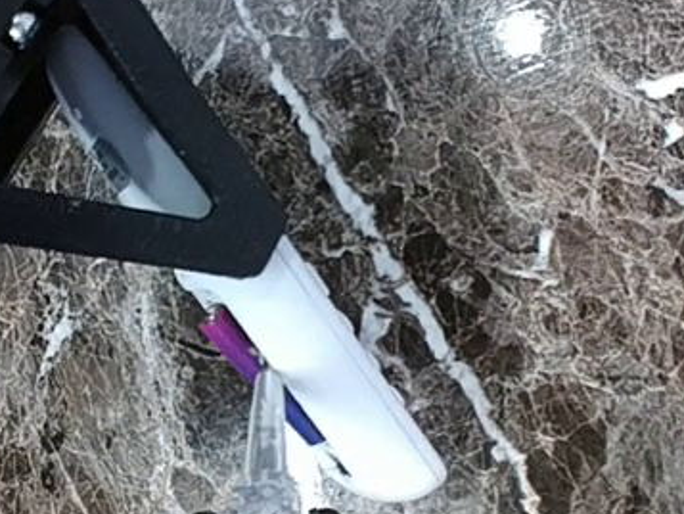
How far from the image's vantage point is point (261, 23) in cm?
21.2

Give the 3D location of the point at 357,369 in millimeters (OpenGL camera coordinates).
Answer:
(4, -24, -143)

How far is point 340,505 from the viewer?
0.19 meters

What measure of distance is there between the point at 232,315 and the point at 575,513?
4.30 inches

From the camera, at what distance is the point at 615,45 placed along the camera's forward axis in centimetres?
17.3

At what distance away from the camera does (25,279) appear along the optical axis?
241mm

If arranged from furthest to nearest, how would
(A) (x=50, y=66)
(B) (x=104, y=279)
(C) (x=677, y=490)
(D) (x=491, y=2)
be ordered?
(B) (x=104, y=279) → (D) (x=491, y=2) → (C) (x=677, y=490) → (A) (x=50, y=66)

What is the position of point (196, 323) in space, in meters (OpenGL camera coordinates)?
(-0.048, -0.022, -0.212)

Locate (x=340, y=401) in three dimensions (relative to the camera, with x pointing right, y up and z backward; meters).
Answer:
(0.000, -0.032, -0.143)

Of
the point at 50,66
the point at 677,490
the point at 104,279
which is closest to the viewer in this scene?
the point at 50,66

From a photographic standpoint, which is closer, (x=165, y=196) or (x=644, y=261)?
(x=165, y=196)

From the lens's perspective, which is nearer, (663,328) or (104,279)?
(663,328)

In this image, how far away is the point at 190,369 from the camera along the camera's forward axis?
0.694ft

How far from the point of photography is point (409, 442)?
0.485 feet

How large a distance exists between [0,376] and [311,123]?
0.537 ft

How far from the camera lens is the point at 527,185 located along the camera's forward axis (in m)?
0.18

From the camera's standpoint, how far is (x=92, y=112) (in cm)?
11.8

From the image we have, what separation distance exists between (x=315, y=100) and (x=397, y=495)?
12.1 centimetres

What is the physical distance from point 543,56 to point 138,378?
168 millimetres

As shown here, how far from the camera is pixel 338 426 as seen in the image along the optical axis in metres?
0.14

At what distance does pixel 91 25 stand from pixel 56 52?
1.6 cm

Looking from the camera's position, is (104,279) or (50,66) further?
(104,279)

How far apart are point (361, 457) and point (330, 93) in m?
0.11
